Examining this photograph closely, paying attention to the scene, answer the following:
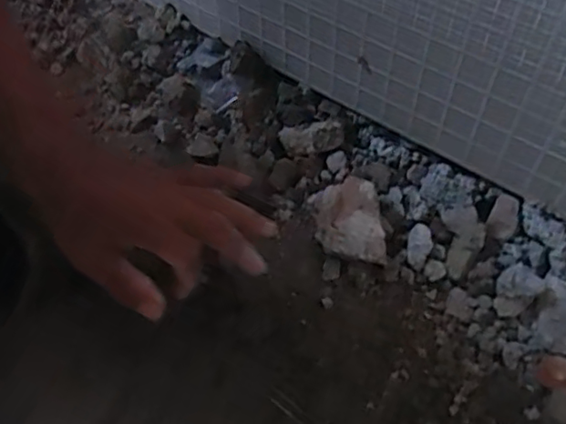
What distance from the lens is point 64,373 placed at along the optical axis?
43.9 centimetres

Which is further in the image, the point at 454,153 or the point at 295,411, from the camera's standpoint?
the point at 454,153

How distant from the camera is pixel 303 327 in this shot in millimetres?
454

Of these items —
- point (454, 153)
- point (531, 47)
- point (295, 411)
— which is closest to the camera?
point (531, 47)

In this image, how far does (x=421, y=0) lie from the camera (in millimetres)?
384

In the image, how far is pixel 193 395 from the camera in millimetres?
431

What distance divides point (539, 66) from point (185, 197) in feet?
0.769

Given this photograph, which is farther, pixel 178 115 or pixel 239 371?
pixel 178 115

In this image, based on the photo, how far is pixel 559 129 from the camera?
1.268 ft

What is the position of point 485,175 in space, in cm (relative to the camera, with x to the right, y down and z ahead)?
(15.4, -2.8, 45.6)

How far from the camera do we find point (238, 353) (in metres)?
0.435

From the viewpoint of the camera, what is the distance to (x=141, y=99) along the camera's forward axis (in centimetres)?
55.2

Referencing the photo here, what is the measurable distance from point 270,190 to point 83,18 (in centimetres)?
26.7

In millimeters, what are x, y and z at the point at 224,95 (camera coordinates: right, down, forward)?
(-53, -105, 542)

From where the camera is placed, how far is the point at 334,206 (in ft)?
1.467

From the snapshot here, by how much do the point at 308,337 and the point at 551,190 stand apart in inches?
8.06

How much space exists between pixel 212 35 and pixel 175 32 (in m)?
0.035

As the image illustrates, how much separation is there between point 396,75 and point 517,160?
0.347ft

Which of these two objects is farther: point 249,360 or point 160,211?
point 249,360

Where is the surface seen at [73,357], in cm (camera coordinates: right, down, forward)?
(-15.5, 10.8, 44.4)

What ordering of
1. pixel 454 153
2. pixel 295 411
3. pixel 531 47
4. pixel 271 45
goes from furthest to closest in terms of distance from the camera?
1. pixel 271 45
2. pixel 454 153
3. pixel 295 411
4. pixel 531 47

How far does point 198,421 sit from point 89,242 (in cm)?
15.1

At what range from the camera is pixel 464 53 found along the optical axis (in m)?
0.392
